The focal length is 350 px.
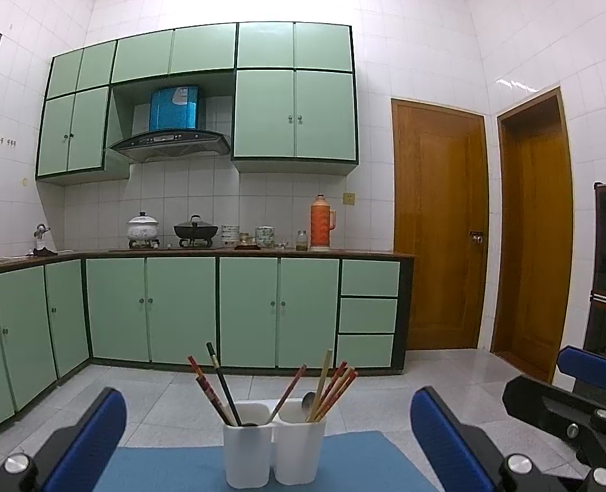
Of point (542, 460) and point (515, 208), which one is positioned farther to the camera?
point (515, 208)

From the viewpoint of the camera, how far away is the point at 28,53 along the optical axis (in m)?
1.691

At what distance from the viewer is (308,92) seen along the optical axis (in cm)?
211.6

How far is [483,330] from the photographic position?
269.3 centimetres

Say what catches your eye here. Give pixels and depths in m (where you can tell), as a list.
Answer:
- orange thermos (322, 223): 2.121 m
- spoon (307, 402)
- white two-cup utensil holder (274, 453): 0.439 m

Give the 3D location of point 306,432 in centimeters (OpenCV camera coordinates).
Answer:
(0.9, 25.3, 43.0)

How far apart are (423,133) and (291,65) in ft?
3.913

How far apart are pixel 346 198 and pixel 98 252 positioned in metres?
1.794

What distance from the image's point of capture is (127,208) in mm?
2501

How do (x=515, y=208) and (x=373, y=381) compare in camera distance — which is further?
(x=515, y=208)

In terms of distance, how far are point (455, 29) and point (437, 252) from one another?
2170 mm

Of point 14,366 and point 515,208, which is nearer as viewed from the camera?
point 14,366

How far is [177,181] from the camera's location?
2524 mm

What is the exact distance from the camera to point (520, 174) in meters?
2.526

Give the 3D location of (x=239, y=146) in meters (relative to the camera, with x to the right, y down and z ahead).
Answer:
(-0.385, -0.632, 2.105)

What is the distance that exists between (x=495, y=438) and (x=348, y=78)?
2.242 m

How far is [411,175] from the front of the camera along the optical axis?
263.9cm

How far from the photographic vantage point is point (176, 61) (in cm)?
205.9
